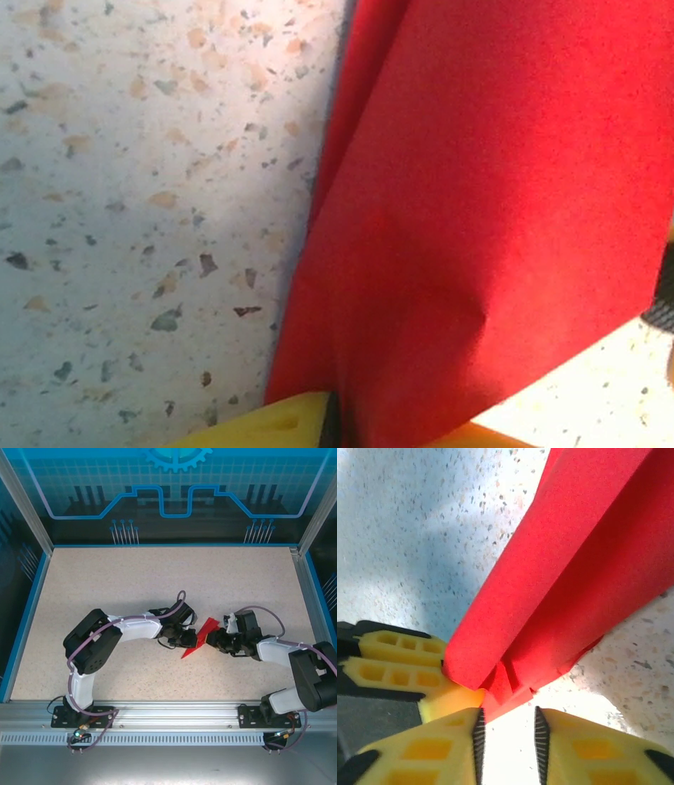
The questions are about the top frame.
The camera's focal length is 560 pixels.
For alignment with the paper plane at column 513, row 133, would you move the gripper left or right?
For the paper plane at column 513, row 133, it's right.
